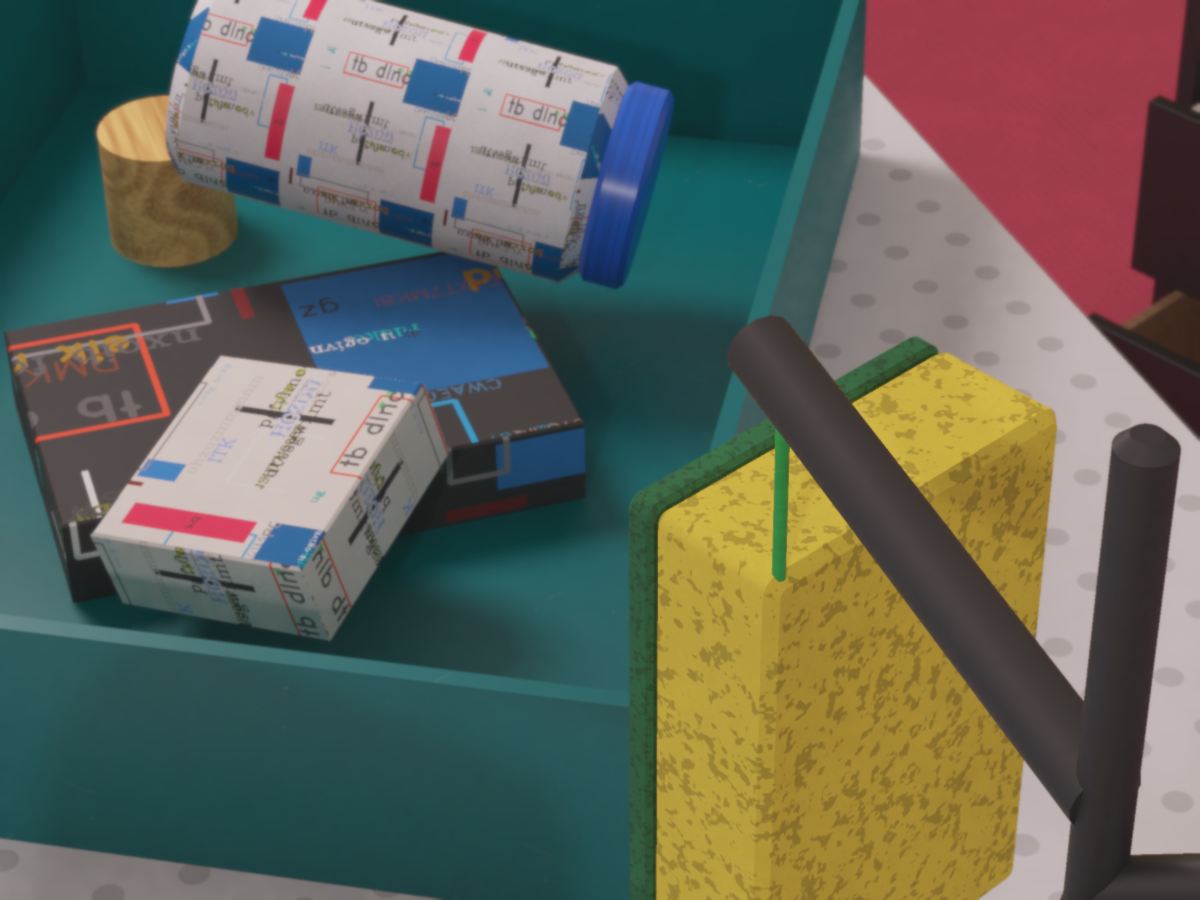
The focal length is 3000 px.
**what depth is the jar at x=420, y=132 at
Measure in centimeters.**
The scene depth at the jar at x=420, y=132 is 92.9 cm.

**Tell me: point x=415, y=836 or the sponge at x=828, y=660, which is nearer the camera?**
Comparing point x=415, y=836 with the sponge at x=828, y=660, the nearer to the camera is the sponge at x=828, y=660.

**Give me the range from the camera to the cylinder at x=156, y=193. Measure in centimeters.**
The distance between the lens and the cylinder at x=156, y=193 is 101.4 cm.

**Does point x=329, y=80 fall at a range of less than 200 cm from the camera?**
yes

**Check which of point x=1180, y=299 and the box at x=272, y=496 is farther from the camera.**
Between point x=1180, y=299 and the box at x=272, y=496, the greater distance from the camera belongs to point x=1180, y=299.

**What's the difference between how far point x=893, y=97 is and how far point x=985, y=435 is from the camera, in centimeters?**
The additional distance from the camera to point x=893, y=97, beyond point x=985, y=435, is 216.5 cm.

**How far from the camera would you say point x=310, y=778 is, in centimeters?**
The scene depth at point x=310, y=778 is 77.0 cm.

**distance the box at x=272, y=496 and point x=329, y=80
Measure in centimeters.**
The real-world distance between the box at x=272, y=496 and point x=329, y=80 is approximately 16.1 cm.

